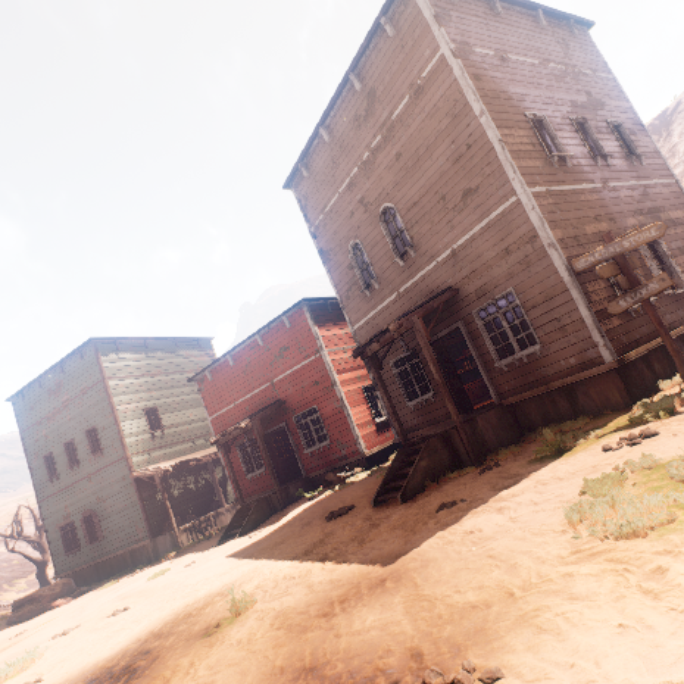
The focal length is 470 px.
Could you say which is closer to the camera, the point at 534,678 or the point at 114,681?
the point at 534,678

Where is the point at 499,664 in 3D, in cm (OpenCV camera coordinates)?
(104, 211, 309)

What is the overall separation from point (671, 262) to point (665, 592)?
1141cm

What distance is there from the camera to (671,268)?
38.5 ft

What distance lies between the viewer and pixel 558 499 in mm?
5824

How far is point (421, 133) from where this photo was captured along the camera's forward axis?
39.0 feet

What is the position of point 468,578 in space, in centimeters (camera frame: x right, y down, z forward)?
(126, 234, 467)

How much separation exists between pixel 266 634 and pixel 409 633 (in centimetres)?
211

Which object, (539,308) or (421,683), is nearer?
(421,683)

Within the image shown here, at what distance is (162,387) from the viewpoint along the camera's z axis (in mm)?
26532

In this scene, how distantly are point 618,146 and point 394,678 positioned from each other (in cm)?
1465

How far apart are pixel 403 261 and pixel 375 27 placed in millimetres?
6102

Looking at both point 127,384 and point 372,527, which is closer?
point 372,527

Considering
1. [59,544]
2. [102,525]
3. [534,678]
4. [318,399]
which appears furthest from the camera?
[59,544]

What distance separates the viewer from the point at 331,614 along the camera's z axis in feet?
17.3

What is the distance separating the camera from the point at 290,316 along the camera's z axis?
61.1 ft

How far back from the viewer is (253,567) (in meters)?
9.85

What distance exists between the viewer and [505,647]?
3.25 meters

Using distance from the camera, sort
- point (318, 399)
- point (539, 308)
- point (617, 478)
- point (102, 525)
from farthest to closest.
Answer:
point (102, 525) > point (318, 399) > point (539, 308) > point (617, 478)

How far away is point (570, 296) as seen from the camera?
31.4ft

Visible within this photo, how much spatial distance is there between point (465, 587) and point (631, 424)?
5.00 m

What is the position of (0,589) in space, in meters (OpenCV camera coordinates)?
(-26.57, 19.25, 38.32)

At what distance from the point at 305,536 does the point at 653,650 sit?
30.0 ft
